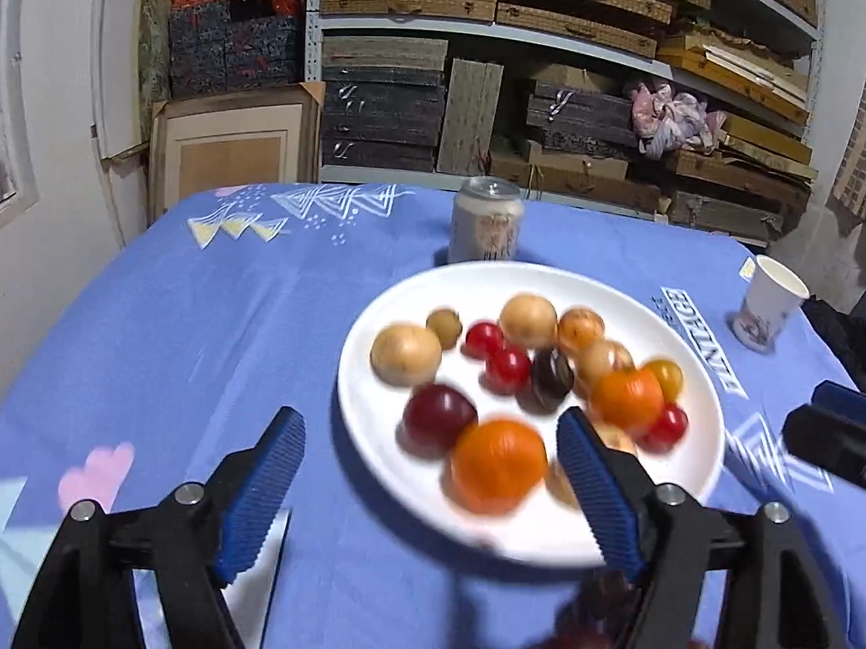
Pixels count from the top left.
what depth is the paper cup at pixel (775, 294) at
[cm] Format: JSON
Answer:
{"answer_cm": 28.6}
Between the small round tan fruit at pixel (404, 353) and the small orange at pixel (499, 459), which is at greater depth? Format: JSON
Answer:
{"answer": "small round tan fruit"}
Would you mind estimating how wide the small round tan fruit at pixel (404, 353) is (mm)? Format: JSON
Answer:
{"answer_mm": 44}
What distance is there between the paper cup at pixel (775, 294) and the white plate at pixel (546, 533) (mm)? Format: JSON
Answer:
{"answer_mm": 328}
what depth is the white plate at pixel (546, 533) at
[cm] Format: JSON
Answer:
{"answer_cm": 17.7}
